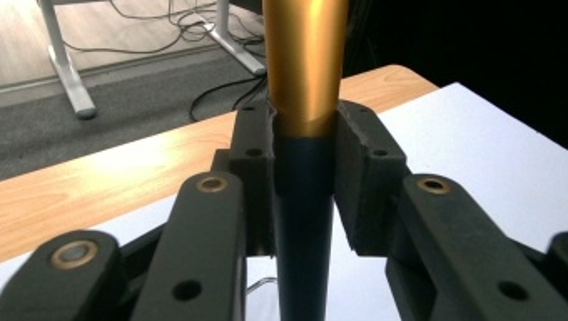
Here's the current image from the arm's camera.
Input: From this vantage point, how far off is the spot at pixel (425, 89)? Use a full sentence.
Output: In this image, the depth of the spot at pixel (425, 89) is roughly 53.3 centimetres.
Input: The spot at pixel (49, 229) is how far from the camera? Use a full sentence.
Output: From where the picture was taken, the spot at pixel (49, 229) is about 28.2 centimetres away.
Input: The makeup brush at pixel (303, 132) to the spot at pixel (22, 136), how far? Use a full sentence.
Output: The actual distance between the makeup brush at pixel (303, 132) and the spot at pixel (22, 136) is close to 140.9 centimetres.
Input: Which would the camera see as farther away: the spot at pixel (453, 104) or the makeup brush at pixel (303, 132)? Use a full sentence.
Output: Comparing the spot at pixel (453, 104) with the makeup brush at pixel (303, 132), the object at greater depth is the spot at pixel (453, 104).
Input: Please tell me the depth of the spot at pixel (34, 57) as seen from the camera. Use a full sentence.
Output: The z-distance from the camera to the spot at pixel (34, 57) is 153.4 centimetres.
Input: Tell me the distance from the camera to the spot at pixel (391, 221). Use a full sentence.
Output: The camera is separated from the spot at pixel (391, 221) by 8.3 centimetres.
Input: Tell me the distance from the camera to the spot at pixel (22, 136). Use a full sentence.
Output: The spot at pixel (22, 136) appears at a camera distance of 120.1 centimetres.
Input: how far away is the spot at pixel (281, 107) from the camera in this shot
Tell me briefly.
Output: The depth of the spot at pixel (281, 107) is 10.2 centimetres.
